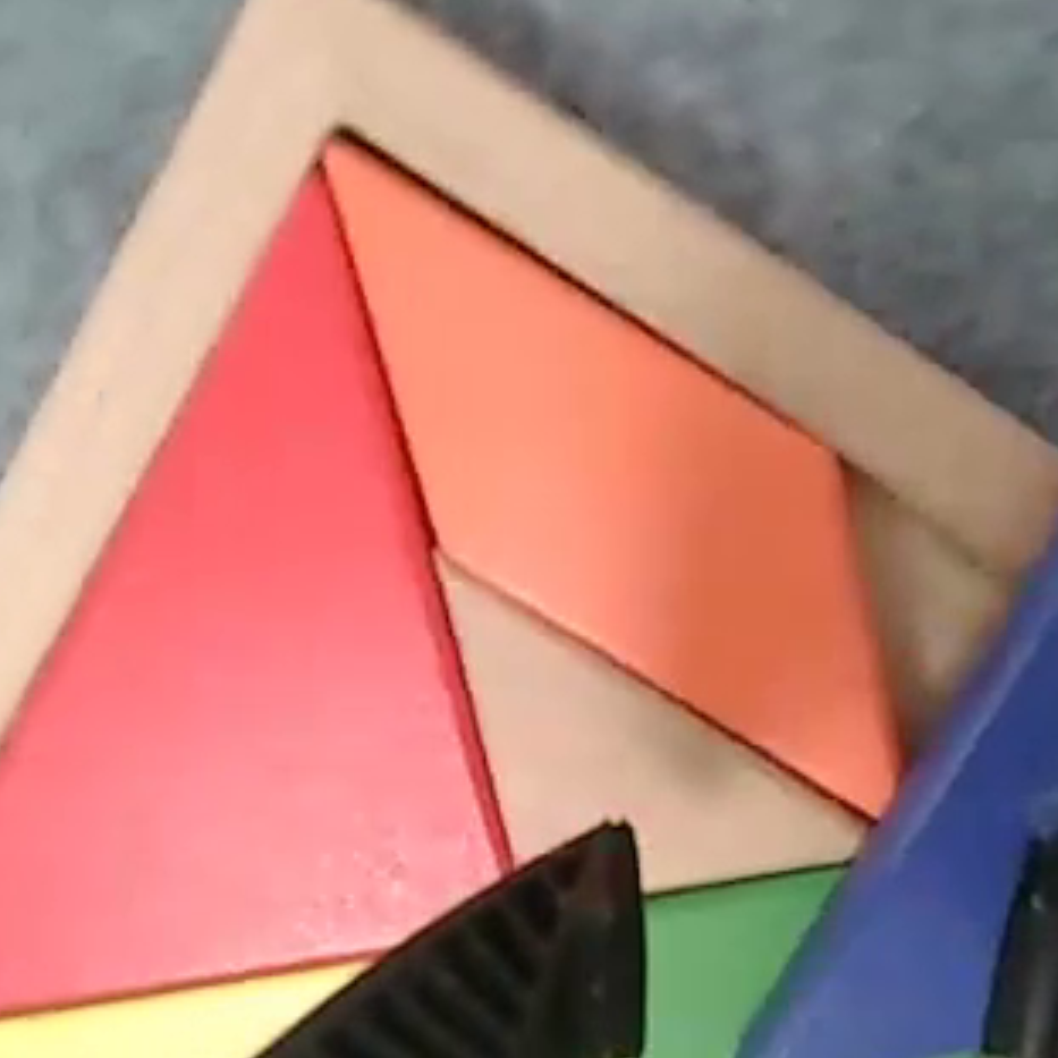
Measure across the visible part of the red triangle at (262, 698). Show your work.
Actual span: about 4.4 cm
Opposite edges: (83, 602), (494, 822)
Span in the image = sqrt((494 - 83)^2 + (822 - 602)^2) = 466 px
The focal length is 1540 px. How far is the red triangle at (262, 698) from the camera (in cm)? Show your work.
Distance from the camera = focal length * actual span / span in the image = 1540 * 4.4 / 466 = 14.5 cm
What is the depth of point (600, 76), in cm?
13.1
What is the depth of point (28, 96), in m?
0.14
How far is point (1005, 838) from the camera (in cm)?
13.1
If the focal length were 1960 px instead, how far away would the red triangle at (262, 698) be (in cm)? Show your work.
Distance from the camera = focal length * actual span / span in the image = 1960 * 4.4 / 466 = 18.5 cm
